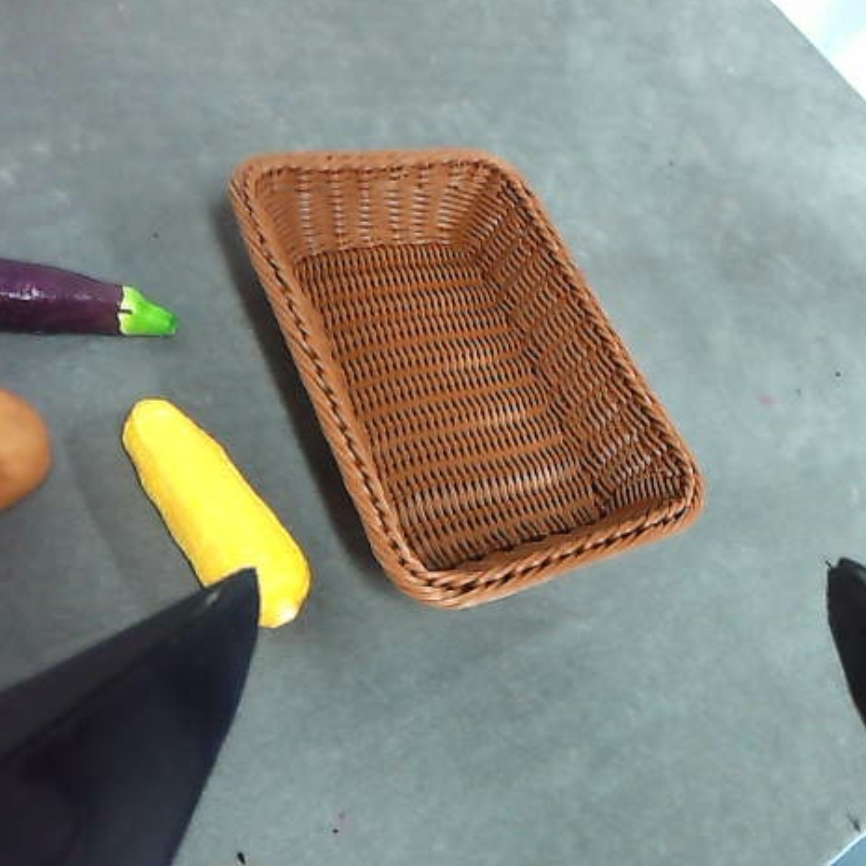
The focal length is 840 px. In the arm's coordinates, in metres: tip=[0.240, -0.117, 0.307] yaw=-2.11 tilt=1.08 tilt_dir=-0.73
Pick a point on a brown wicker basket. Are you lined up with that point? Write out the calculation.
Brown wicker basket: pixel (460, 345)
Going straight down, the gripper lands: below the image
Gap right in the image ≈ 0.040 m
Gap up in the image ≈ 0.321 m
Image right, in the arm's axes = (cos(yaw), sin(yaw)) = (cos(-2.11), sin(-2.11)) = (-0.513, -0.858)
Image up, in the arm's axes = (-sin(yaw), cos(yaw)) = (0.858, -0.513)
Move = gap right × image right + gap up × image up = 0.040 × (-0.513, -0.858) + 0.321 × (0.858, -0.513) = (0.255, -0.199) m
New position = tip + move = (0.240, -0.117) + (0.255, -0.199) = (0.495, -0.316) m
Length of the move = √(0.255² + (-0.199)²) = 0.323 m
Lined up (within 0.02 m)? 0.323 ≥ 0.02, so no
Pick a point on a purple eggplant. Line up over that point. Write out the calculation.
Purple eggplant: pixel (30, 295)
Going straight down, the gripper lands: below the image
Gap right in the image ≈ -0.188 m
Gap up in the image ≈ 0.260 m
Image right, in the arm's axes = (cos(yaw), sin(yaw)) = (cos(-2.11), sin(-2.11)) = (-0.513, -0.858)
Image up, in the arm's axes = (-sin(yaw), cos(yaw)) = (0.858, -0.513)
Move = gap right × image right + gap up × image up = -0.188 × (-0.513, -0.858) + 0.260 × (0.858, -0.513) = (0.320, 0.028) m
New position = tip + move = (0.240, -0.117) + (0.320, 0.028) = (0.560, -0.089) m
Length of the move = √(0.320² + 0.028²) = 0.321 m
Lined up already (within 0.02 m)? 0.321 ≥ 0.02, so no
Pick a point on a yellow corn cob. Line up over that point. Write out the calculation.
Yellow corn cob: pixel (213, 509)
Going straight down, the gripper lands: below the image
Gap right in the image ≈ -0.075 m
Gap up in the image ≈ 0.152 m
Image right, in the arm's axes = (cos(yaw), sin(yaw)) = (cos(-2.11), sin(-2.11)) = (-0.513, -0.858)
Image up, in the arm's axes = (-sin(yaw), cos(yaw)) = (0.858, -0.513)
Move = gap right × image right + gap up × image up = -0.075 × (-0.513, -0.858) + 0.152 × (0.858, -0.513) = (0.169, -0.014) m
New position = tip + move = (0.240, -0.117) + (0.169, -0.014) = (0.409, -0.131) m
Length of the move = √(0.169² + (-0.014)²) = 0.170 m
Lined up already (within 0.02 m)? 0.170 ≥ 0.02, so no
